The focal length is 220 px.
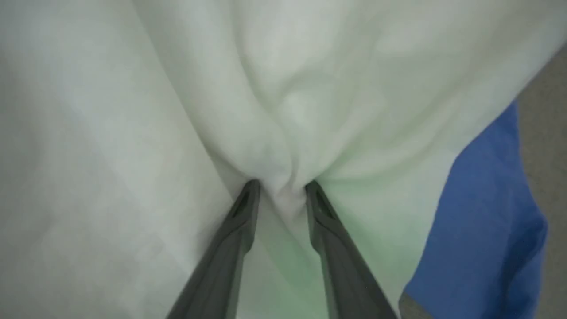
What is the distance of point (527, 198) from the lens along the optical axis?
125mm
